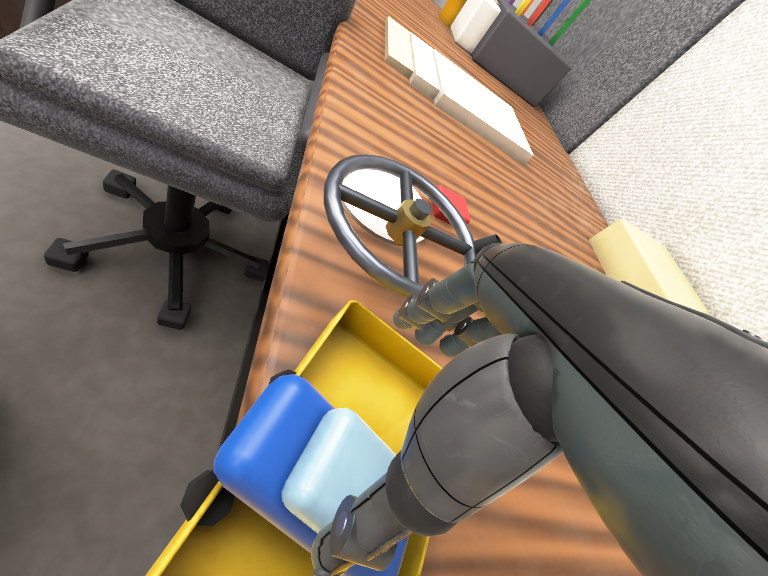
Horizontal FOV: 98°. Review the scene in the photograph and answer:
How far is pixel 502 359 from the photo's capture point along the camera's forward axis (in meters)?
0.085

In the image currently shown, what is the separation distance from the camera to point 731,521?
4.4cm

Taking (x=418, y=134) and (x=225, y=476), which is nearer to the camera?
(x=225, y=476)

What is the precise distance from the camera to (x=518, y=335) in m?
0.095

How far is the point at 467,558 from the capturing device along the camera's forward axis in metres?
0.283

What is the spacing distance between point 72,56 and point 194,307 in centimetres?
66.5

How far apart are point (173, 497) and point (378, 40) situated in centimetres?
120.5

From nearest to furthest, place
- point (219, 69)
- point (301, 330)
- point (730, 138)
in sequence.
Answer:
point (301, 330)
point (219, 69)
point (730, 138)

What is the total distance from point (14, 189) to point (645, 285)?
5.396 ft

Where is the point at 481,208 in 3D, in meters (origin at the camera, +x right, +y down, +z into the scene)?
(0.188, -0.153, 0.648)

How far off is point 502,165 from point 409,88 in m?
0.289

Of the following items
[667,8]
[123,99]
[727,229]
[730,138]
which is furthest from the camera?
[667,8]

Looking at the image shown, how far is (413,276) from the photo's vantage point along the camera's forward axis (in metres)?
0.297

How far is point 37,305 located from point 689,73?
6.234 ft

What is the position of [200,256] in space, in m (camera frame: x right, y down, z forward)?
(-0.616, -0.106, 1.131)

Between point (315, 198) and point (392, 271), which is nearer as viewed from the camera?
point (392, 271)

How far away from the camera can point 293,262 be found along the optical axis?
1.146 ft

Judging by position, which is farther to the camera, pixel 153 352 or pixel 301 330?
pixel 153 352

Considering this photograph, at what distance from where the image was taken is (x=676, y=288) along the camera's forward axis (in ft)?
2.445

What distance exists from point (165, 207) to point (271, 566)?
1090mm

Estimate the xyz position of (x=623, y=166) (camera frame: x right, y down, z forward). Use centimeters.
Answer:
(77.5, -39.3, 109.0)

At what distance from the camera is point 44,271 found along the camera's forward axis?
88.3cm

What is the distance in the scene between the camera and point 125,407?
826 mm
